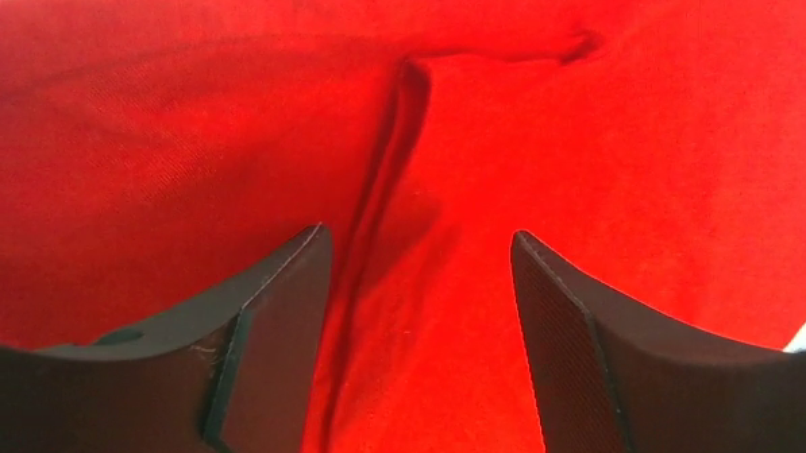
> Along the approach direction, how far must the gripper still advance to reach the red fabric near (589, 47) (centimeters)? Roughly is fine.
7
> Left or right: which way must the jaws travel to line up with the red fabric?
right
